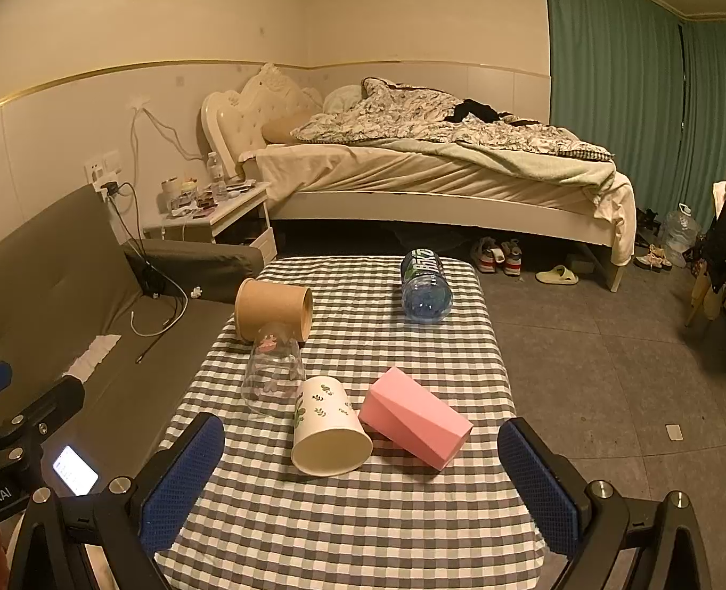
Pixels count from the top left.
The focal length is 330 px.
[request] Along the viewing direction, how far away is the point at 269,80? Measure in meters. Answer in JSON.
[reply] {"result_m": 1.799}
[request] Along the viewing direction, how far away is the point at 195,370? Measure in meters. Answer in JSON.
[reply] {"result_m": 0.686}
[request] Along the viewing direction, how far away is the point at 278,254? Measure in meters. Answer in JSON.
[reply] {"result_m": 1.788}
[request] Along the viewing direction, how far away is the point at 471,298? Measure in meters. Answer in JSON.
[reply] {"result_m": 0.505}
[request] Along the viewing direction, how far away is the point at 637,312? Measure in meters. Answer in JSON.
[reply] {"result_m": 1.236}
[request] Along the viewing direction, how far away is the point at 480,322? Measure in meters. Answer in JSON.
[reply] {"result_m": 0.454}
